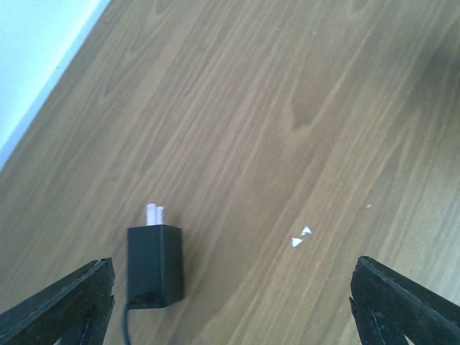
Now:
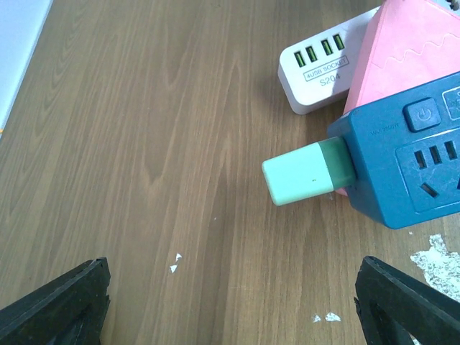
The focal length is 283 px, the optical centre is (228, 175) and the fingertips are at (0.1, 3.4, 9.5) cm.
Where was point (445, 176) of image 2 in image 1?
out of view
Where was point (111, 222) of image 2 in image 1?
[230, 155]
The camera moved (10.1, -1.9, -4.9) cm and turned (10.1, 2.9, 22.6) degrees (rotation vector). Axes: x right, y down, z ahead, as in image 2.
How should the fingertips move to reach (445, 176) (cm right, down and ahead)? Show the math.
Match in image 1: out of view, so can't triangulate
Estimated depth ~ 12.1 cm
Right of the camera = (x - centre x) * depth / focal length = (445 - 228) * 12.1 / 283 = 9.3 cm
Down from the camera = (y - centre y) * depth / focal length = (176 - 175) * 12.1 / 283 = 0.0 cm
From the fingertips = (right, down, depth) - fingertips = (9.3, 0.0, 12.1) - (0.1, 3.4, 9.5) = (9.2, -3.4, 2.6) cm
Between the fingers? no
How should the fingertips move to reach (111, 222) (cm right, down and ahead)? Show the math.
Match in image 1: (230, 155)
Lens distortion: small
With the camera's turn undone = (230, 155) rotated by (-10.1, -2.9, -22.6) degrees = (218, 207)
Shift in x = 218 - 111 = 107 px
Pixels from centre = 218 - 228 = -10 px
Depth = (focal length * move right - pixels from centre * move ahead) / shift = (283 * 10.1 - (-10) * (-4.9)) / 107 = (2858.3 - 49) / 107 = 2809.3 / 107 = 26.3 cm
Right of the camera = (x - centre x) * depth / focal length = (111 - 228) * 26.3 / 283 = -10.9 cm
Down from the camera = (y - centre y) * depth / focal length = (222 - 175) * 26.3 / 283 = 4.4 cm
From the fingertips = (right, down, depth) - fingertips = (-10.9, 4.4, 26.3) - (0.1, 3.4, 9.5) = (-11.0, 1.0, 16.8) cm
Between the fingers? no
